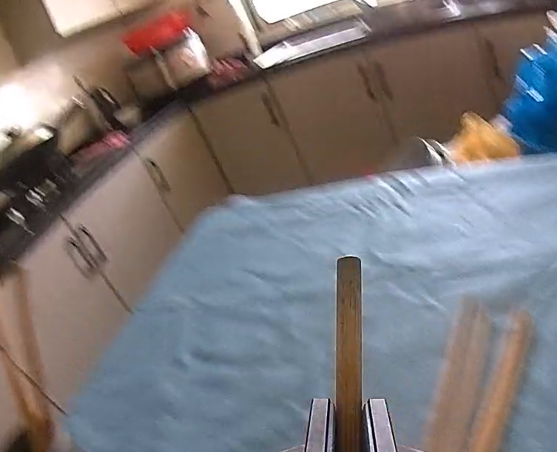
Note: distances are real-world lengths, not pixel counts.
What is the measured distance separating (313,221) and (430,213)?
6.18 inches

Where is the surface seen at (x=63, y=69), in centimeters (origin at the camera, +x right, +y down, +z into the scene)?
(-100.0, -74.4, 184.8)

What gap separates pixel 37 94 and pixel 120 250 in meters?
0.940

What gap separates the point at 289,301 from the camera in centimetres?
46.8

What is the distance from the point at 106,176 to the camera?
1345 mm

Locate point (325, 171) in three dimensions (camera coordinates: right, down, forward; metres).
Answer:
(0.174, -0.208, 1.721)

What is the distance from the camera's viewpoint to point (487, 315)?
341 millimetres

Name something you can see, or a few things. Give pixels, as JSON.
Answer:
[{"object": "darker chopstick", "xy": [349, 344]}]

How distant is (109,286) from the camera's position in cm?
128.6

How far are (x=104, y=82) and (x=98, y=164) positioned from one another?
902mm

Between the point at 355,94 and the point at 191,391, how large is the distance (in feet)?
4.247

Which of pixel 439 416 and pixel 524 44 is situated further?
pixel 524 44

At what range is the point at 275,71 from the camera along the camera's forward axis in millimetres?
1550

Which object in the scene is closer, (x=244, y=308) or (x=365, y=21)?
(x=244, y=308)

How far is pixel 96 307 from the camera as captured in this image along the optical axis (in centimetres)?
122.9

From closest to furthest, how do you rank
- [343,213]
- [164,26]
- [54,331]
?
[343,213] → [54,331] → [164,26]

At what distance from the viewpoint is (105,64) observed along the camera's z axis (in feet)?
6.739

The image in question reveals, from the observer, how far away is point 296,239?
566 millimetres
